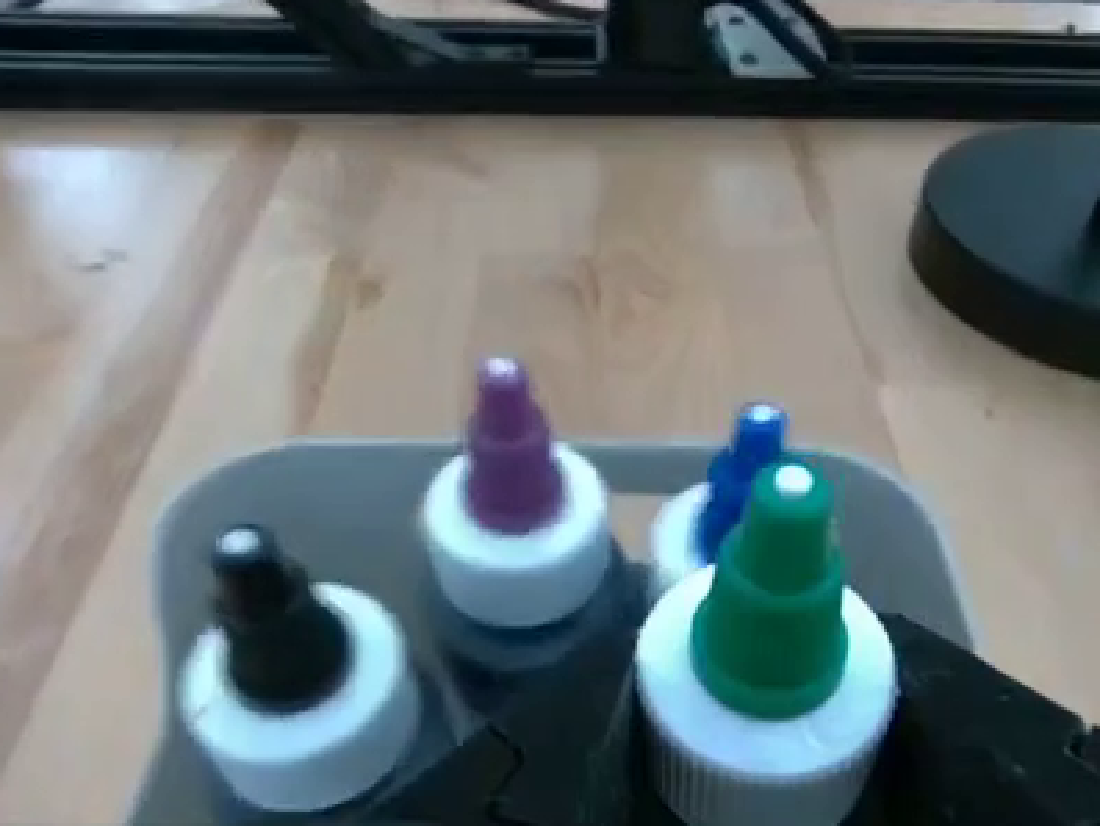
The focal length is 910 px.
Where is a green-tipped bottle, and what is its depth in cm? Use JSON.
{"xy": [766, 658], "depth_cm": 8.0}
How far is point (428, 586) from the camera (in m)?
0.141
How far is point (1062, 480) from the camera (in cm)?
28.6
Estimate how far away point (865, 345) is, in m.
0.329
